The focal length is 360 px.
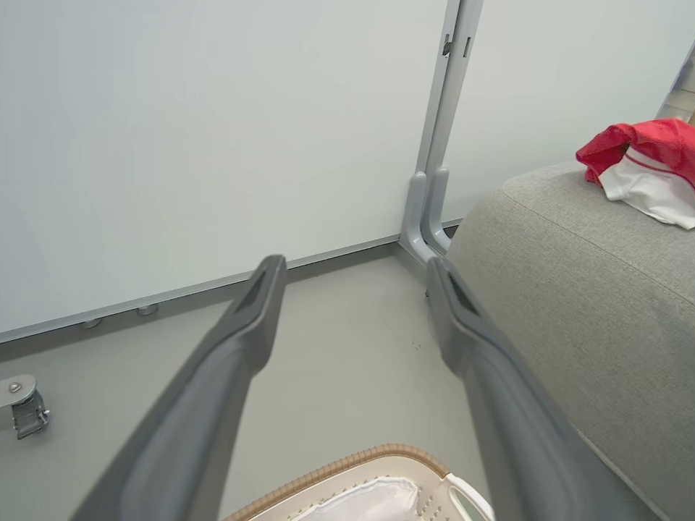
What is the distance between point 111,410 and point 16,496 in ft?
0.493

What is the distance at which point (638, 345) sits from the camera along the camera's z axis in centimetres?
35.7

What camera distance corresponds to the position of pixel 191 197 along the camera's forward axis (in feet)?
1.871

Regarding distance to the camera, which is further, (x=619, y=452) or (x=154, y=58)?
(x=154, y=58)

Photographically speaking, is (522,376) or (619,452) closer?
(522,376)

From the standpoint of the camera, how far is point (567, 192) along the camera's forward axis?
472 millimetres

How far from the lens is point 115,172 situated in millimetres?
500

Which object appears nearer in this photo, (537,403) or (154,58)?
(537,403)

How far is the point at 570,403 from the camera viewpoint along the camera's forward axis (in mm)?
431

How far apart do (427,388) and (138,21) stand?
680 millimetres

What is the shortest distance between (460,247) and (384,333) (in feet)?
0.798

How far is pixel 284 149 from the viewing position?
60.2cm

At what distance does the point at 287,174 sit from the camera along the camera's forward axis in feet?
2.066

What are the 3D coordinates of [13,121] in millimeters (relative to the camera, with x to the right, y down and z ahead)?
(-411, -173, 414)

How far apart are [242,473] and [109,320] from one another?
0.426 metres

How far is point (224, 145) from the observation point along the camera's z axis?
55.3 centimetres

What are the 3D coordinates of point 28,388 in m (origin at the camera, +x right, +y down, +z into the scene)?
(-0.463, 0.186, 0.477)
